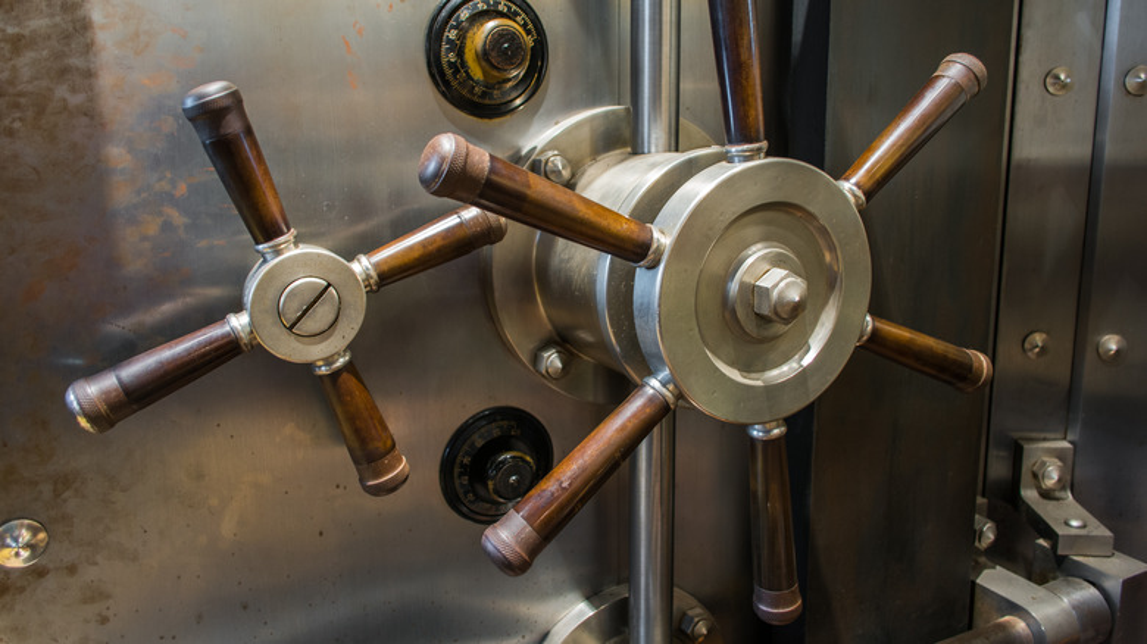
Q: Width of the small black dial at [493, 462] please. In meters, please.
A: 0.102m.
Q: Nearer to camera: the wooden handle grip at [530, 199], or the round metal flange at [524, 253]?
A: The wooden handle grip.
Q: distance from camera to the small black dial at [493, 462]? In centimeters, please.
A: 83.6cm.
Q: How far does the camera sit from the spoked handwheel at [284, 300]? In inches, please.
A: 26.2in.
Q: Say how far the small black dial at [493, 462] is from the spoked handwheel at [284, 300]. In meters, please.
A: 0.250m.
